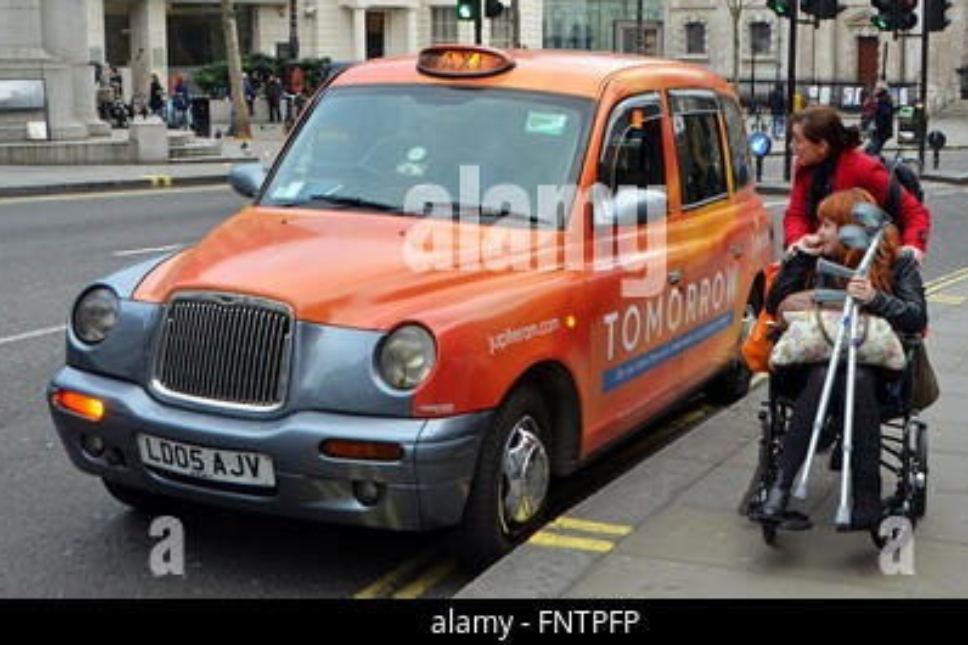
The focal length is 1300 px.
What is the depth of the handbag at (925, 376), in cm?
503.1
